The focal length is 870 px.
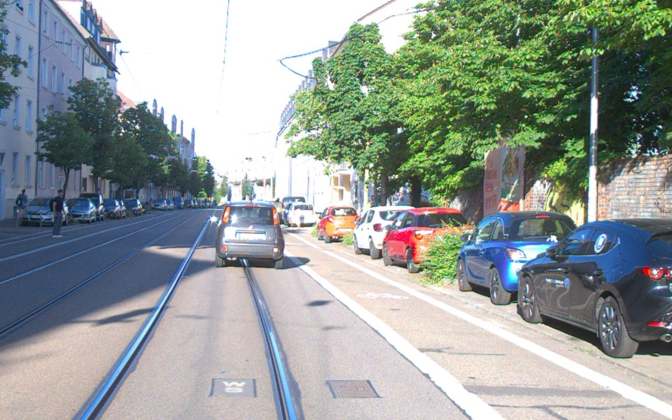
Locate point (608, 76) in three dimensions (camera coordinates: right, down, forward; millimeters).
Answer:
(6284, -2929, 20255)

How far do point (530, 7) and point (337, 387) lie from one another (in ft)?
58.2

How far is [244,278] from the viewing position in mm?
17089

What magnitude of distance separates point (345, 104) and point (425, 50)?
17.9 feet

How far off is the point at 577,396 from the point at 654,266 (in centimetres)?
243

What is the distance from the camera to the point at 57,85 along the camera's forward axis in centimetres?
6062

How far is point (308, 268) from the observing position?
20.4 metres

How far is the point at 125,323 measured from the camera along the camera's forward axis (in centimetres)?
1053

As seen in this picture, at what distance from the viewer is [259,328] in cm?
1050

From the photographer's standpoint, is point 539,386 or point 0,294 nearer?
point 539,386

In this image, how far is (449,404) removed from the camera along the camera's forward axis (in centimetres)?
673

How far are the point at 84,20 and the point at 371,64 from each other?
4932 centimetres

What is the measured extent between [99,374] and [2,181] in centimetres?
4167

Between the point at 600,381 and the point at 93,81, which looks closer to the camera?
the point at 600,381

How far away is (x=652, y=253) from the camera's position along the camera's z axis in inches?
365

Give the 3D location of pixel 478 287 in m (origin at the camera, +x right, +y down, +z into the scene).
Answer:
(2.75, 1.44, 16.98)

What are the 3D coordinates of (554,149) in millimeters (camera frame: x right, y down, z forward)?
(5616, -1470, 22546)

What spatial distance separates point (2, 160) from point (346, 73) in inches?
885

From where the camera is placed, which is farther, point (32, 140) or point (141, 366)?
point (32, 140)

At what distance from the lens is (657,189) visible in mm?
16907

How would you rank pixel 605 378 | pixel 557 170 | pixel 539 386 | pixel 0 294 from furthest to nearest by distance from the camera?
pixel 557 170, pixel 0 294, pixel 605 378, pixel 539 386

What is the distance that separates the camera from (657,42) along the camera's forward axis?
16754 millimetres

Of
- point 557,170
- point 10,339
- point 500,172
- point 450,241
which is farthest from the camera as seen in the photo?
point 500,172
